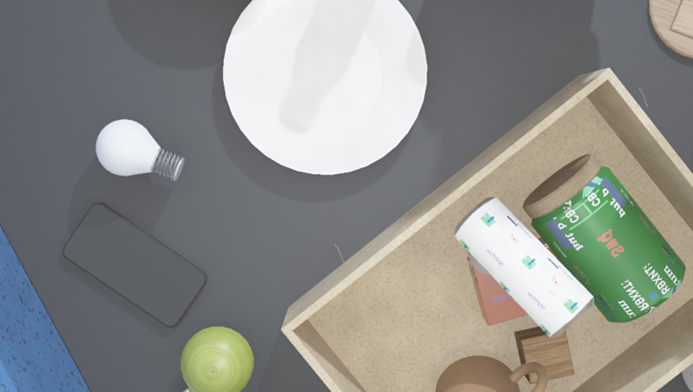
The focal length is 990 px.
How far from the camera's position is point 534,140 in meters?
1.009

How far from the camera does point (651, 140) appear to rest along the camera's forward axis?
2.967 feet

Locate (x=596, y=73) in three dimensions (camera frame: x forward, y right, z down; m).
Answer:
(0.917, 0.232, -0.114)

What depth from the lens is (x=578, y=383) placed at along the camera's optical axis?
102.5 centimetres

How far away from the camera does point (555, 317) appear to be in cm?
86.6

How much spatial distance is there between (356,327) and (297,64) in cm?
27.7

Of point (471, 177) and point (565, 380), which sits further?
point (565, 380)

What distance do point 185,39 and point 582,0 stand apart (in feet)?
1.331

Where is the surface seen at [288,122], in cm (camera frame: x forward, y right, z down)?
(100.6, -5.9, -7.5)

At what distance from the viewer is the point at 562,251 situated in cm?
91.7

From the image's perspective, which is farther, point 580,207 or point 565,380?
point 565,380

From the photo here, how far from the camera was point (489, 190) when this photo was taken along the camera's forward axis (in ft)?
3.322

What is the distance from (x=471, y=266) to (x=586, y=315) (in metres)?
0.139

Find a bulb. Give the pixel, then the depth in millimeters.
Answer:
(134, 151), 962 millimeters

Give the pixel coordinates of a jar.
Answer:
[605,239]

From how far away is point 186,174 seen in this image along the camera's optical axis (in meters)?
1.015

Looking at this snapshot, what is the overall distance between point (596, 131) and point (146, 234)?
472 mm

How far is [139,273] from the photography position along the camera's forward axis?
101.3cm
